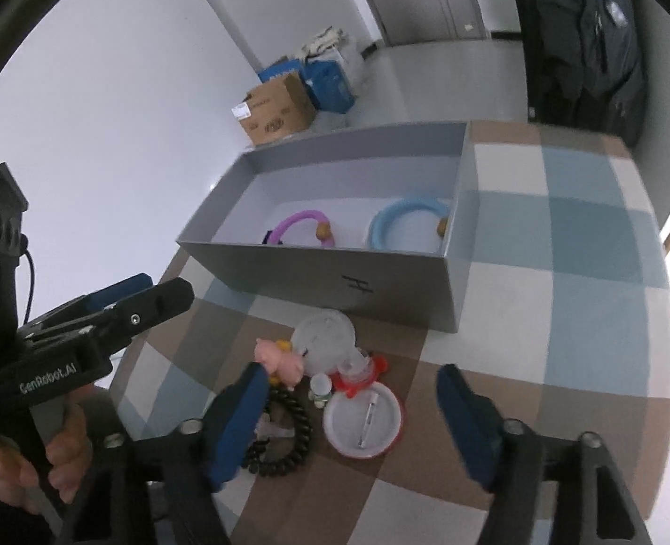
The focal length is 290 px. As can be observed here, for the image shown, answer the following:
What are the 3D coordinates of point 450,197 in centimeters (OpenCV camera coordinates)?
(7.6, -5.1, 17.9)

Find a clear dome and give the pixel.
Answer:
[360,371]

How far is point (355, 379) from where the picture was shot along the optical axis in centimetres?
13.2

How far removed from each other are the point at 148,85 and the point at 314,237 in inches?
42.30

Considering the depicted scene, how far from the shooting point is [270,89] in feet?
3.060

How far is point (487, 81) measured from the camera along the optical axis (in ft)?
3.471

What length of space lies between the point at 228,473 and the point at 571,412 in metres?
0.138

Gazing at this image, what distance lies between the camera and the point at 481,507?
0.269 feet

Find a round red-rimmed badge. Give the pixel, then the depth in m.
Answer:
[362,418], 0.128 m

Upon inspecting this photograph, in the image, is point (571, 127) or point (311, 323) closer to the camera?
point (311, 323)

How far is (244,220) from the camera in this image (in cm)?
23.7

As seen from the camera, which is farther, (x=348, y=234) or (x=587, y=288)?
(x=348, y=234)

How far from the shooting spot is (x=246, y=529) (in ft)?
0.368

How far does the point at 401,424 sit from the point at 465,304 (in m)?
0.070

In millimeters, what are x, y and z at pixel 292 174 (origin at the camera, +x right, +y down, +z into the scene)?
(-35, -80, 228)

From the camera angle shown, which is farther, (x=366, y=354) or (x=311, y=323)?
(x=311, y=323)

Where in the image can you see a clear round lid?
(326, 340)

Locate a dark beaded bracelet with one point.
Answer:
[285, 435]

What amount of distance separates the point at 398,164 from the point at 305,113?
103.6cm

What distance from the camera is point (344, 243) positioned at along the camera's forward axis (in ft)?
0.658

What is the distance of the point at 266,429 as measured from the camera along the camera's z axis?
142 millimetres
